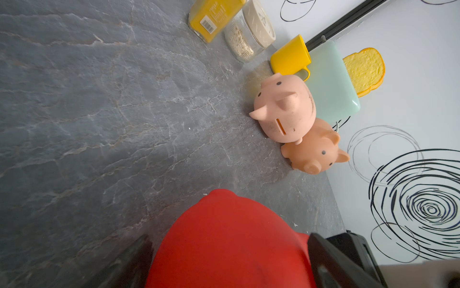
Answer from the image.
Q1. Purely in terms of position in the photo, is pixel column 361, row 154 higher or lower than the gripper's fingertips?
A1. higher

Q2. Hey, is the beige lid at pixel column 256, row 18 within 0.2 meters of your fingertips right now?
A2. no

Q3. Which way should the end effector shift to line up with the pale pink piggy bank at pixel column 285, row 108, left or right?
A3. right

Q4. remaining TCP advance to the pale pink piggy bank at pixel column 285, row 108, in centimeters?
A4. 18.8

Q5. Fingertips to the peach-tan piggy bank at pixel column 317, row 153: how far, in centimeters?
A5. 27.5

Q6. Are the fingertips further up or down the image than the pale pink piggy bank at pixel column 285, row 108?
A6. down

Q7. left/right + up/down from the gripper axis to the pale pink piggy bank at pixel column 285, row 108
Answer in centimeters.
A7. right by 8.9, up by 2.2

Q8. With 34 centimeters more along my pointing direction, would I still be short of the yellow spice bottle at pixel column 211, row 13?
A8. no

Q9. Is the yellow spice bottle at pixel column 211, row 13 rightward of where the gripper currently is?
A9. no

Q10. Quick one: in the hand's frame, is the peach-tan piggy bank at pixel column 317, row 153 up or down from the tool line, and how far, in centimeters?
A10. down by 6.4

